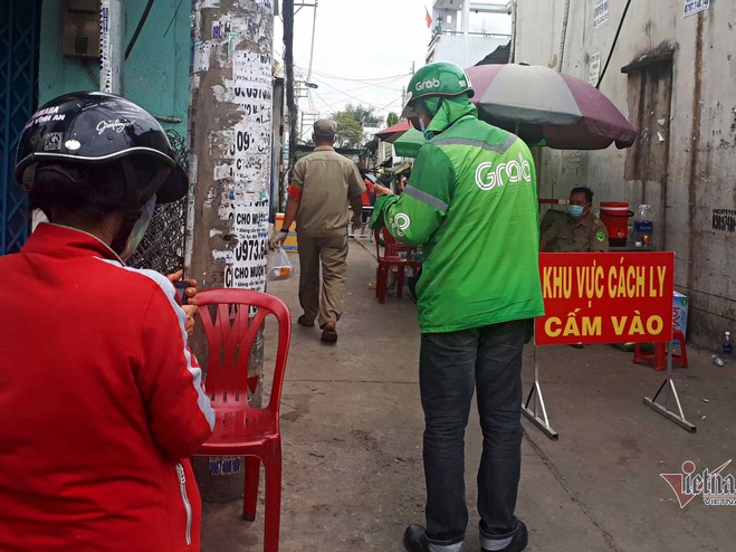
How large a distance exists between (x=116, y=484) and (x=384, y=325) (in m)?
6.42

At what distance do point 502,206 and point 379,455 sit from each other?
1.86m

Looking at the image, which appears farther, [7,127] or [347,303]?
[347,303]

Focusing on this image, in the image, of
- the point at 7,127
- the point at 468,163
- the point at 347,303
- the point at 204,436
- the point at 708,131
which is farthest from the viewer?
the point at 347,303

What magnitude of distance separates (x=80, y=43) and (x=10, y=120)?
0.79 metres

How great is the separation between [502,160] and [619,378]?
3.60 m

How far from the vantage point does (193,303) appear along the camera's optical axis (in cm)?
168

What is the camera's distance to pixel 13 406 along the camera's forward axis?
52.1 inches

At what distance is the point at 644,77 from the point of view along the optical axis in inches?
326

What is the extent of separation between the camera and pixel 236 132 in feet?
11.0

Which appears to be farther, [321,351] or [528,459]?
[321,351]

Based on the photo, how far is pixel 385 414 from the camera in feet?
16.3

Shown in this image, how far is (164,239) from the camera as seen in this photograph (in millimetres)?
6019

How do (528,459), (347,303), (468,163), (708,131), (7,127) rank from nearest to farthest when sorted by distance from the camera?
(468,163) → (528,459) → (7,127) → (708,131) → (347,303)

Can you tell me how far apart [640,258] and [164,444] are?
4242mm

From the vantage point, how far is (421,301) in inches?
121

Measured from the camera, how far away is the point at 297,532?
3349 mm

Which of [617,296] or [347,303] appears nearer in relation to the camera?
[617,296]

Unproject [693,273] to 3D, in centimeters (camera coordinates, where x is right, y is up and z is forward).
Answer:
(321, 3, 728)

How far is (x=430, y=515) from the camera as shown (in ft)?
10.1

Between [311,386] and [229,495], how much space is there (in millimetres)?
1955

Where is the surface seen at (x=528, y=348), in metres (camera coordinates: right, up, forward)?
(1.55, -0.69, 7.16)

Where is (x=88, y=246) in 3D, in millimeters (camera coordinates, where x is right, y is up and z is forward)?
(-516, 55, 1398)
